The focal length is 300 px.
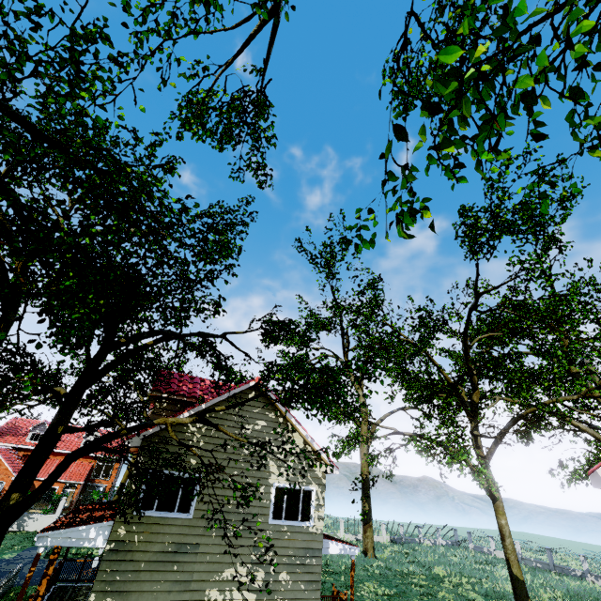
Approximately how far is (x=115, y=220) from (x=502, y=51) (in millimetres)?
6408

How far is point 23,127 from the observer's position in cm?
509

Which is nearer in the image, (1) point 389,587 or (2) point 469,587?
(1) point 389,587

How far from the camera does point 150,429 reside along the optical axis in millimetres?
11484

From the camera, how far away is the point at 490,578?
25.3 meters

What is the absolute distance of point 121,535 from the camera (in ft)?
33.1

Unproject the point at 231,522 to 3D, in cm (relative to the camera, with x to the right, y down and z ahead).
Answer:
(-264, 850, 1151)

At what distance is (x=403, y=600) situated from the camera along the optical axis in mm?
18688

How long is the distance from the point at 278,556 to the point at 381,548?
28927 mm

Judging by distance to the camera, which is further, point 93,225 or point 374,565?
point 374,565

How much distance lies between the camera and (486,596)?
21141 millimetres

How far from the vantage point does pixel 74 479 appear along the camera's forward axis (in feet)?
120

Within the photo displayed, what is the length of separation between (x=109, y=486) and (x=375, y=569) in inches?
1351

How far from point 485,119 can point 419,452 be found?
1721cm

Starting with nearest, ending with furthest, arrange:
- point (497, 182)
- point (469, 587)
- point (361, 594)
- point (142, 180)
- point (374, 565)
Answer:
point (142, 180), point (497, 182), point (361, 594), point (469, 587), point (374, 565)

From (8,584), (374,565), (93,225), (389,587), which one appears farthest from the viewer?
(374,565)

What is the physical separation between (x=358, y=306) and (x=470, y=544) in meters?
40.7

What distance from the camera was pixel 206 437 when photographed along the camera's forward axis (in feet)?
40.7

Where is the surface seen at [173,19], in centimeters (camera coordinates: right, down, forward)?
(-510, -1128, 1205)

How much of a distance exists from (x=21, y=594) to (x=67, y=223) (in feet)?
35.8

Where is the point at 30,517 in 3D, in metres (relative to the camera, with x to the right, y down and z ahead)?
(-23.39, 18.83, 26.03)

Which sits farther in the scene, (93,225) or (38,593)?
(38,593)

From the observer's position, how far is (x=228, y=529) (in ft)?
37.3
